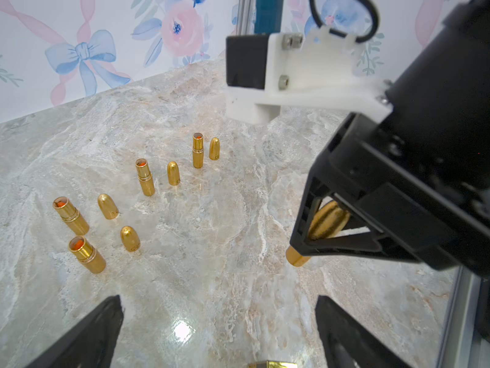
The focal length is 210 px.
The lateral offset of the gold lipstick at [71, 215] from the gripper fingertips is 18.0 cm left.
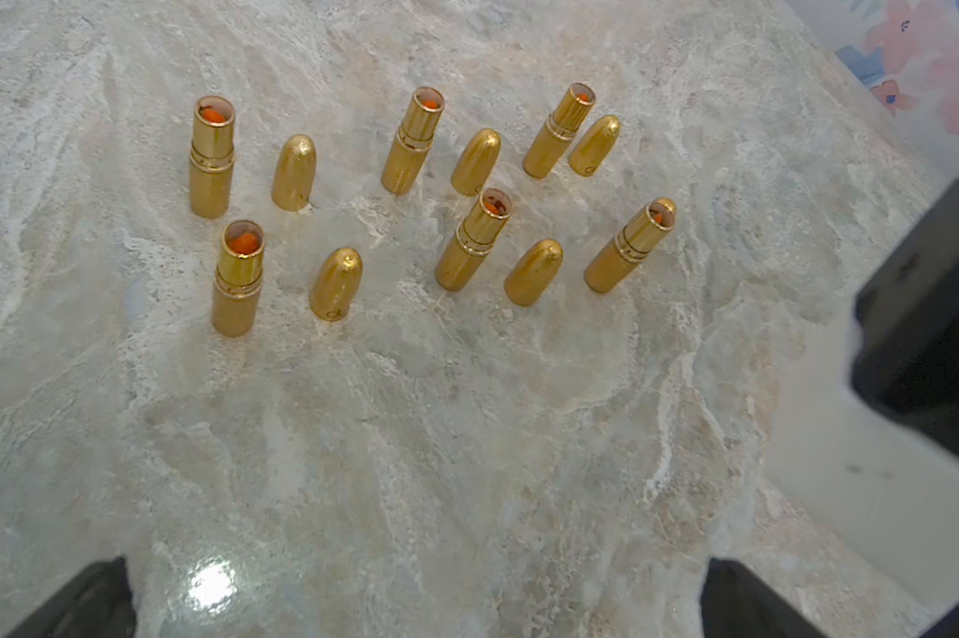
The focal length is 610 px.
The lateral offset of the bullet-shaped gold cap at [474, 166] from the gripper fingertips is 3.2 cm right.
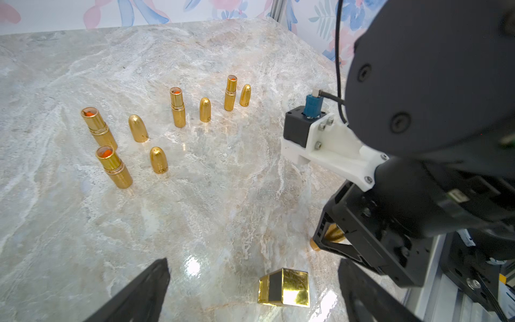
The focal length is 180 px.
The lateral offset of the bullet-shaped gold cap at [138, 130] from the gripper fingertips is 16.2 cm left.
